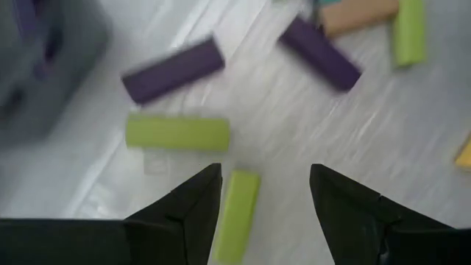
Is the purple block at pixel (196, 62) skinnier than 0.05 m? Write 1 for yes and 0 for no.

1

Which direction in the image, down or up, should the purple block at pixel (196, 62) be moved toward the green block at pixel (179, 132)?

Down.

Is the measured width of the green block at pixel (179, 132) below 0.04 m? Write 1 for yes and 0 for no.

1

